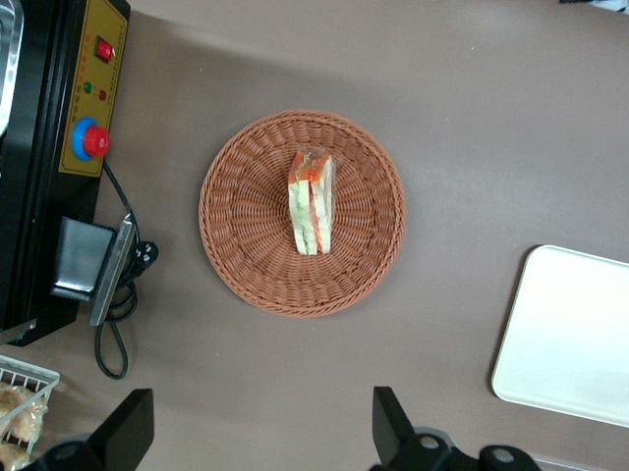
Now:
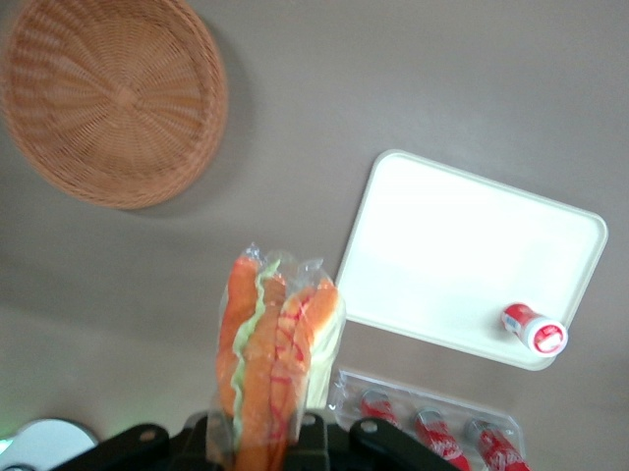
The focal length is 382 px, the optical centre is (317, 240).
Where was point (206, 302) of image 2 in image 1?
[370, 392]
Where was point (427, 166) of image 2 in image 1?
[572, 255]
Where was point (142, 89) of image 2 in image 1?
hidden
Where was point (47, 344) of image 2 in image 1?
[217, 442]
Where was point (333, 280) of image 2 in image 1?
[489, 364]
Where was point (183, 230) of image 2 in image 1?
[349, 326]
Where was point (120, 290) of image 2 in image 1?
[288, 386]
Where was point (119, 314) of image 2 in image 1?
[287, 409]
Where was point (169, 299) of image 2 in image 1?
[335, 392]
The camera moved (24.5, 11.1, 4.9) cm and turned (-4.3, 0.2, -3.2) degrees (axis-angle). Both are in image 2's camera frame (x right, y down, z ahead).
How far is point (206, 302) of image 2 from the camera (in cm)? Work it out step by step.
Match in image 1: (370, 392)
Lens distortion: small
Without the rotation = (370, 392) rotated by (4.3, -0.2, 3.2) degrees = (360, 362)
Disparity in x = 360 − 206 = 154 px
Pixels from centre = 360 − 317 = 43 px
Depth = (focal length × move right − pixels from centre × move ahead) / disparity = (382 × 24.5 − 43 × 4.9) / 154 = (9359 − 210.7) / 154 = 9148.3 / 154 = 59.4 cm
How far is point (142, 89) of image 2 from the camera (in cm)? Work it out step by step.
Match in image 1: hidden, so can't triangulate
Depth ≈ 52.4 cm
